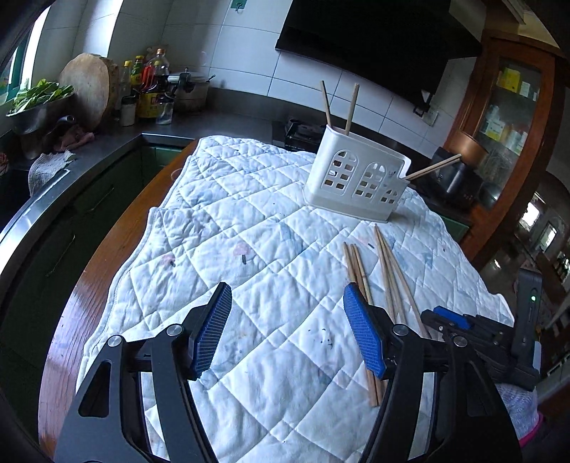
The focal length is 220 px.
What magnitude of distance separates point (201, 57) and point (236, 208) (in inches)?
39.90

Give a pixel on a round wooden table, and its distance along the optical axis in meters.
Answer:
(106, 256), 0.201 meters

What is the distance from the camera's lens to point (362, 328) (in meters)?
0.09

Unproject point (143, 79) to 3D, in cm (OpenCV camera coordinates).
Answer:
(-53.0, -55.2, 52.9)

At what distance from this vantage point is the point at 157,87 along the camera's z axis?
1.853 ft

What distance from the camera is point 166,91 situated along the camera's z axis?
606 mm

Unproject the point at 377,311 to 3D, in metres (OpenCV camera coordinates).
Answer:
(0.041, 0.036, 0.089)

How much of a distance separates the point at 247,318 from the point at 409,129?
1377 millimetres

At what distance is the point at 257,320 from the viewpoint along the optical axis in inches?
8.02

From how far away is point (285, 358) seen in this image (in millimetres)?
178

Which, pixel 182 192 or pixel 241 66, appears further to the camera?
pixel 241 66

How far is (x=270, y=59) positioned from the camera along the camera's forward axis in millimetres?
840

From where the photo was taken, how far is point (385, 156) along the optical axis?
1.109ft

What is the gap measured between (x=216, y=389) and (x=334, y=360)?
0.12 m

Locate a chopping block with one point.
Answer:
(89,89)

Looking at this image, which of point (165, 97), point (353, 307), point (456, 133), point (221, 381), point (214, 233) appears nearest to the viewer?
point (353, 307)

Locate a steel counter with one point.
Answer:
(99, 150)

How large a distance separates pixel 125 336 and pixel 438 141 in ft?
5.48

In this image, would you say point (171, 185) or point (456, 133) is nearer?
point (171, 185)

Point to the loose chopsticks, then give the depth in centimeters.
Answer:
[384,270], 30.9 centimeters

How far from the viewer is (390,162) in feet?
1.14
